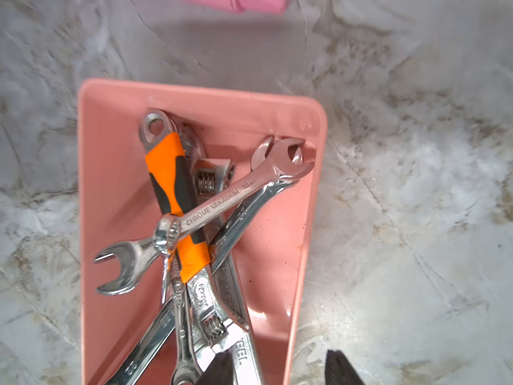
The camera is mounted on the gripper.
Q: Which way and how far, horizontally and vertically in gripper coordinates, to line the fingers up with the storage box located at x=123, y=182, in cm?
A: You'd move 12.4 centimetres to the left and 2.7 centimetres up.
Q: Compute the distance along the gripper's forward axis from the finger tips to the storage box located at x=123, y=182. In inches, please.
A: Close to 4.9 inches.
